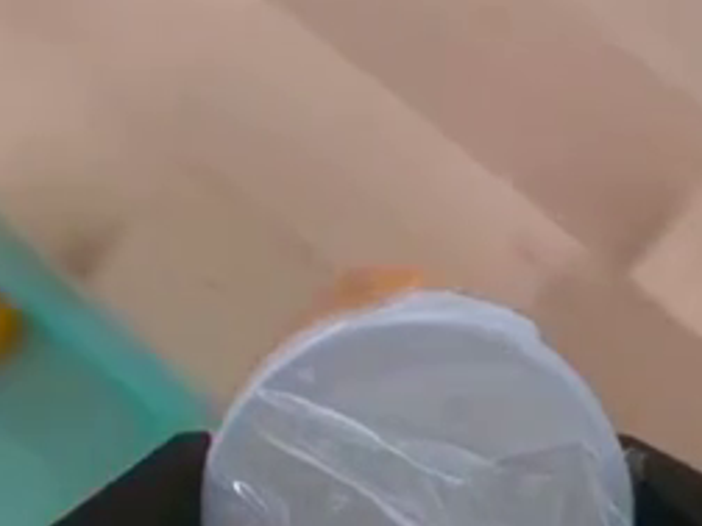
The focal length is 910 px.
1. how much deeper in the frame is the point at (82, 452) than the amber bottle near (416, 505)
16.3 centimeters
